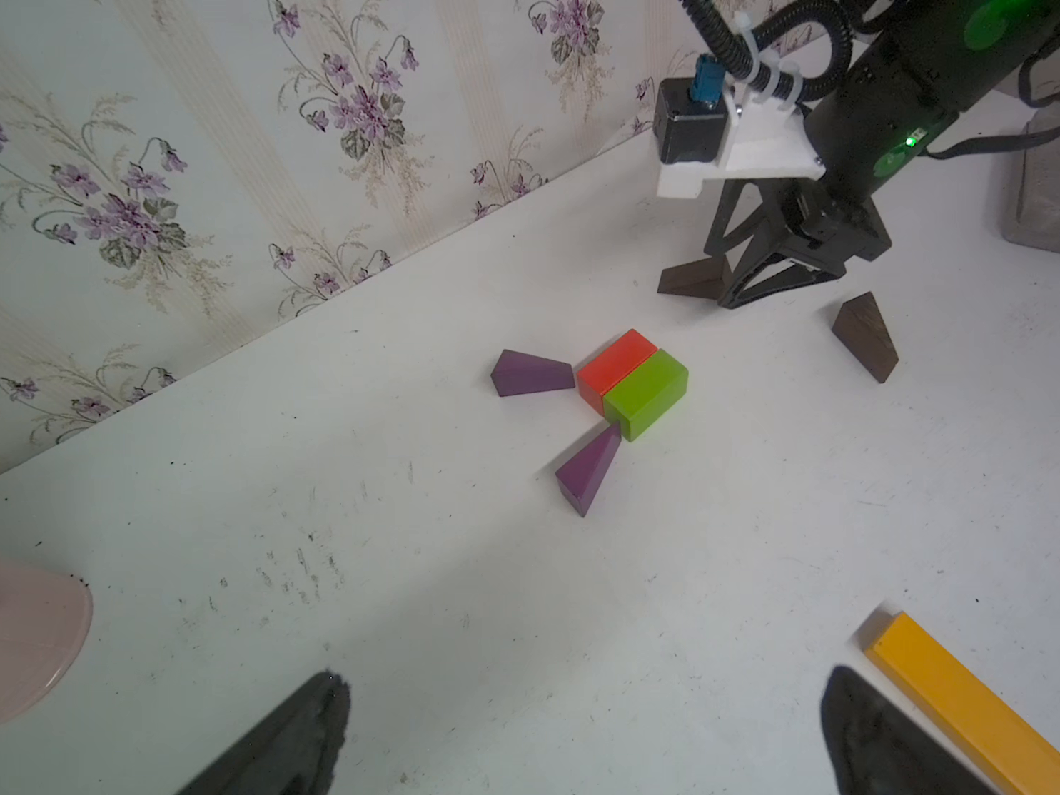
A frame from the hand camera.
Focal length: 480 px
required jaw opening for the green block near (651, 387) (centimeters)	3.8
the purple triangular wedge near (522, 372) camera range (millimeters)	371
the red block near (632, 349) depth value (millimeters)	368
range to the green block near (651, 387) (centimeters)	34.9
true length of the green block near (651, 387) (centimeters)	6.4
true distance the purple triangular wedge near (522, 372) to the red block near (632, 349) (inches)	3.4
